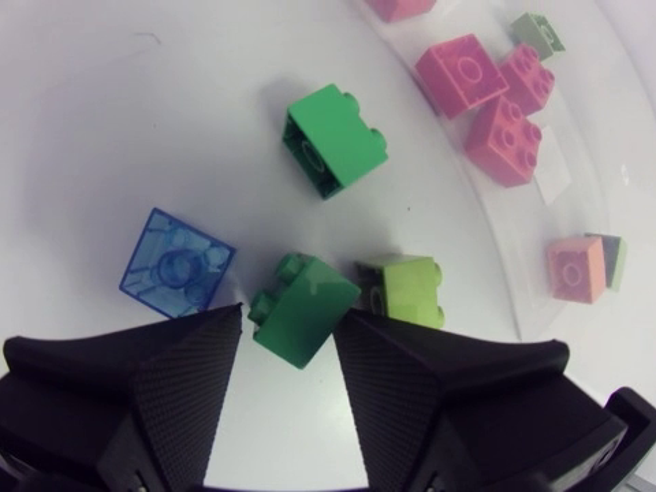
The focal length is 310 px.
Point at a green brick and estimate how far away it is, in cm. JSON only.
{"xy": [338, 148], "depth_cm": 9.4}
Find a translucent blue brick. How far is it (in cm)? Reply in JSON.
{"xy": [181, 260], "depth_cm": 10.1}
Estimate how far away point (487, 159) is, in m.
0.119
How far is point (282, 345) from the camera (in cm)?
10.7
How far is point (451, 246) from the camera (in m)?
0.129
